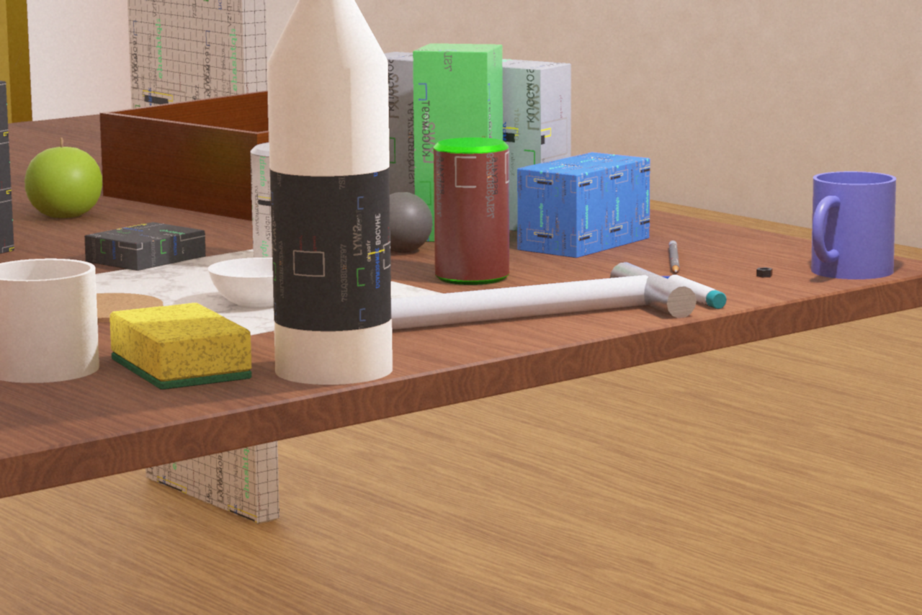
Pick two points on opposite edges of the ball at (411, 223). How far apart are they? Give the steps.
Actual size ≈ 5.4 cm
Endpoints: (411, 193), (411, 250)
Size in the image = 250 - 193 = 57 px
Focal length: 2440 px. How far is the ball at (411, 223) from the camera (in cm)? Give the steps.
Depth = focal length · actual size / size in the image = 2440 · 5.4 / 57 = 231.2 cm
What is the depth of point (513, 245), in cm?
231.8
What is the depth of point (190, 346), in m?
1.784
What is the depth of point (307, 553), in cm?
344.8
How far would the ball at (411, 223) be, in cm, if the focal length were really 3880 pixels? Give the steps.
Depth = focal length · actual size / size in the image = 3880 · 5.4 / 57 = 367.6 cm
